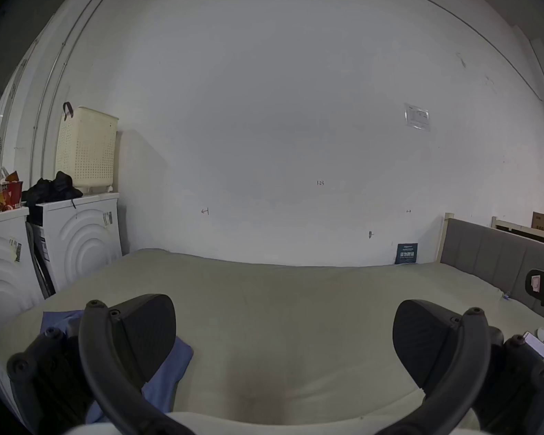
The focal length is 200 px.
Operator: How far off is the point at 249,281 from whoever took this picture (inches)?
Robot: 33.6 inches
Operator: Give me the depth of the point at 350,244. Use inches.
Robot: 42.9 inches
Operator: Say the depth of the point at 206,371. Use inches.
Robot: 14.1 inches
Operator: How far does the point at 155,235 sit from the point at 411,115 (inches)?
Robot: 73.1 inches
Operator: Identify the one closer to the camera: the point at 155,235 or the point at 258,275.
Robot: the point at 258,275
Operator: Give me the range from the camera to the point at 156,159. Use inches.
Robot: 41.4 inches
Operator: I want to know how far the point at 411,115 is from the camera. Use inches.
Robot: 36.8 inches
